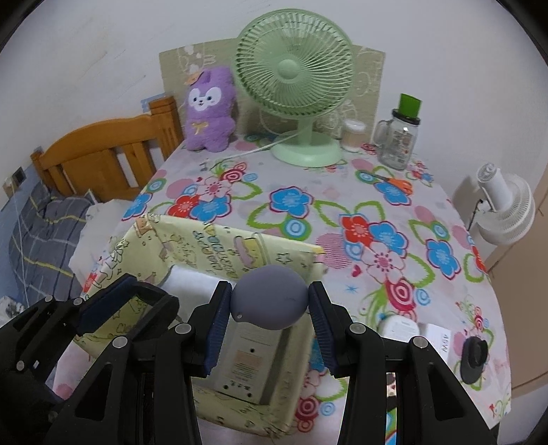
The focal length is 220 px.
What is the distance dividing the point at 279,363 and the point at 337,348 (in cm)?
13.5

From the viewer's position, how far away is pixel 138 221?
7.90 inches

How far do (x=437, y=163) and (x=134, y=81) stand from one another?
3.288 ft

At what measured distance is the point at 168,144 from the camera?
564mm

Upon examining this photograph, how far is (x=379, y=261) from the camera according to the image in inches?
11.07

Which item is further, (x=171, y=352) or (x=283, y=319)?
(x=283, y=319)

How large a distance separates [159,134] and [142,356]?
63.9cm

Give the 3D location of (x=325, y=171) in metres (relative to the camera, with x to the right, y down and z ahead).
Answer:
(0.108, -0.107, 0.440)

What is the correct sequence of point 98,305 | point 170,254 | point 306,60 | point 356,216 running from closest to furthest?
point 98,305 → point 170,254 → point 306,60 → point 356,216

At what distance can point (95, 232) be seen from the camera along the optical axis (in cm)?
40.8

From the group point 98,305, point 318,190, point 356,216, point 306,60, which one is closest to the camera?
point 98,305

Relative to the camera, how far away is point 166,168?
1.522 feet

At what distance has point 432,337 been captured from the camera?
0.568 ft

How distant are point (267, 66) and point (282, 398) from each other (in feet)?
1.343

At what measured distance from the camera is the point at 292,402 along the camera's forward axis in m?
0.096

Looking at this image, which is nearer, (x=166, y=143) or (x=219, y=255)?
(x=219, y=255)

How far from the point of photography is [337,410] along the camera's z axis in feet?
0.494

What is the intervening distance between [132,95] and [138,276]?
0.605m

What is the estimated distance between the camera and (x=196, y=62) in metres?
0.430

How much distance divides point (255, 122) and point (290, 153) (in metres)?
0.183

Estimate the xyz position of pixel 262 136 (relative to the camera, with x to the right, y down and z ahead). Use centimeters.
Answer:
(-3.2, -23.6, 56.5)

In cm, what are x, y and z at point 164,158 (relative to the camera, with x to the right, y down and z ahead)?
(-34.4, -20.5, 60.0)

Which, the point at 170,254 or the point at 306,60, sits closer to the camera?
the point at 170,254
